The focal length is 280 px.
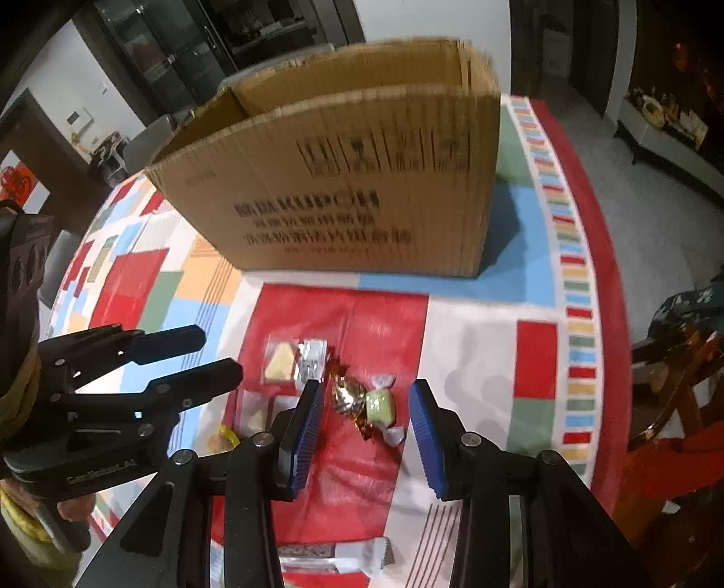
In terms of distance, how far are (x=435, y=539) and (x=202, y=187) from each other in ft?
0.961

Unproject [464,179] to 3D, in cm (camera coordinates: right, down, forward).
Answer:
(4.8, -6.5, 12.1)

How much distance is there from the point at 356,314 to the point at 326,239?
0.218 ft

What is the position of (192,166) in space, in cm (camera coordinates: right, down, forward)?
(-10.9, -9.2, 13.3)

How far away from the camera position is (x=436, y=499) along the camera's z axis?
156 millimetres

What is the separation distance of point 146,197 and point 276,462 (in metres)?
0.729

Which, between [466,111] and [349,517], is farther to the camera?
[349,517]

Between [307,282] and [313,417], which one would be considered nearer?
[313,417]

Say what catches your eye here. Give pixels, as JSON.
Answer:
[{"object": "silver wrapped bar", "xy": [335, 553]}]

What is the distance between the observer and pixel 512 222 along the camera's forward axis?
8.91 inches

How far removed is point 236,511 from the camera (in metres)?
0.048

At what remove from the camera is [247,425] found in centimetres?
20.0

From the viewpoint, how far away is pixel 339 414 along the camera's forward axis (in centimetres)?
19.7

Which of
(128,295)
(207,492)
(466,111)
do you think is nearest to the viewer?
(207,492)

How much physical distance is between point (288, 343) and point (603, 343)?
0.261 metres

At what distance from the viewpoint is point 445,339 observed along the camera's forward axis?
201 millimetres

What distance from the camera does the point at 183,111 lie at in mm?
1185

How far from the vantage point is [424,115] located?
0.093 metres
